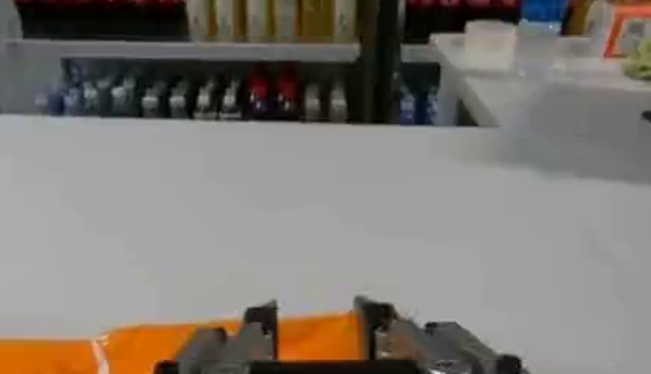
Question: Depth estimate for point [573, 150], please. (in cm) Format: JSON
Answer: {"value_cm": 59.4}

Question: How far away from the viewer does point [367, 76] sit (cm)? Format: JSON
Answer: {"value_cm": 127.2}

Question: Which is closer to the camera if you compare point [324, 41] and point [140, 168]? Format: JSON
Answer: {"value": "point [140, 168]"}

Question: Please determine how far apart point [217, 117] and point [573, 150] are. (in cm) Format: JSON
Answer: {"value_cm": 97.4}

Question: what is distance of point [236, 289] to the camera
(in cm) Format: JSON
Answer: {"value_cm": 35.4}

